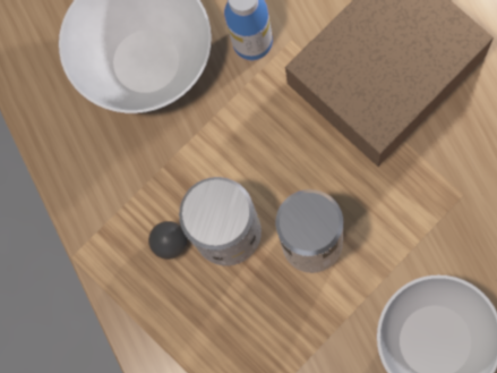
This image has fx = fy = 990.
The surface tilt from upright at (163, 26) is 40 deg.
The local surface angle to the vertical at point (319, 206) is 90 deg.
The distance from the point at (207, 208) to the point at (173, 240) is 9 cm.
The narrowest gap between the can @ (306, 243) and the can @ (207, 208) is 2 cm.
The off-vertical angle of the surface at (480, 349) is 38 deg.
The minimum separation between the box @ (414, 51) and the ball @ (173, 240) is 20 cm.
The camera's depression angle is 76 deg.
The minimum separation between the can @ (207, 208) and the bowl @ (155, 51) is 10 cm.
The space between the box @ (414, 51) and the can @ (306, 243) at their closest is 8 cm.
